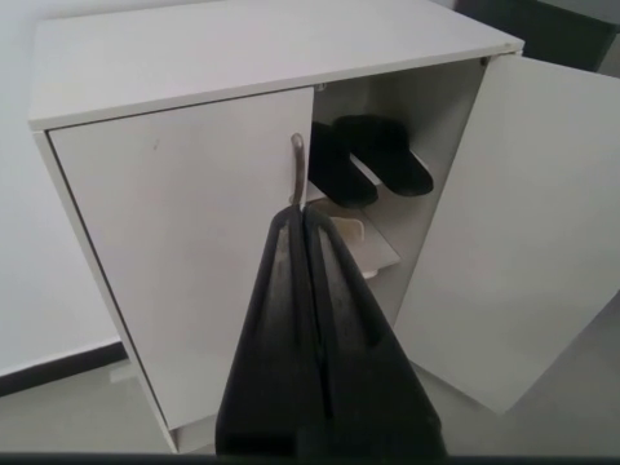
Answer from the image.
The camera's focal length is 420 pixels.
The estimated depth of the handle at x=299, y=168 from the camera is 48cm.
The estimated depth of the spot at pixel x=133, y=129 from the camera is 37cm.
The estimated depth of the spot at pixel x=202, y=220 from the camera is 48cm.
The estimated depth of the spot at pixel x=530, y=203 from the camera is 61cm.
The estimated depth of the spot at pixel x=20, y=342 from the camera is 89cm.
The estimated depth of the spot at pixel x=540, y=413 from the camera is 114cm.
